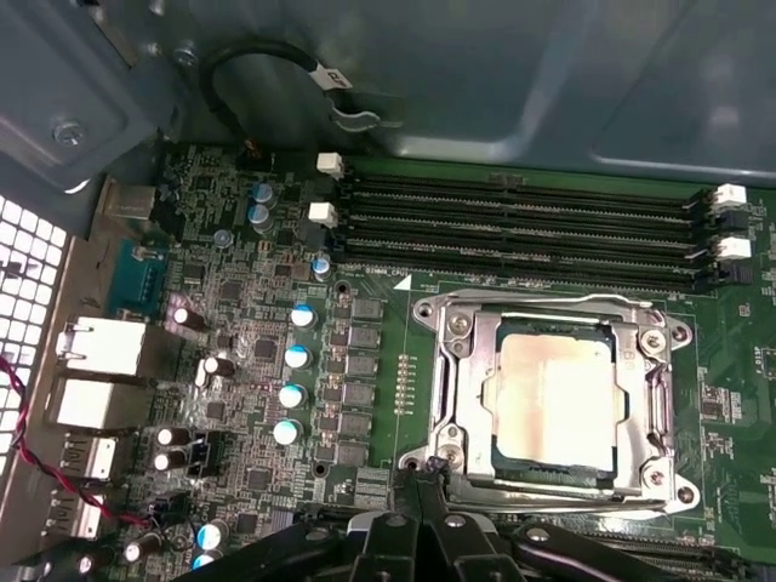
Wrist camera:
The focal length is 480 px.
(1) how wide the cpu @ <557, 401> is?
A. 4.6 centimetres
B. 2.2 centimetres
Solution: A. 4.6 centimetres
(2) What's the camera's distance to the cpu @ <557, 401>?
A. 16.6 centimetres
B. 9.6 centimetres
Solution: A. 16.6 centimetres
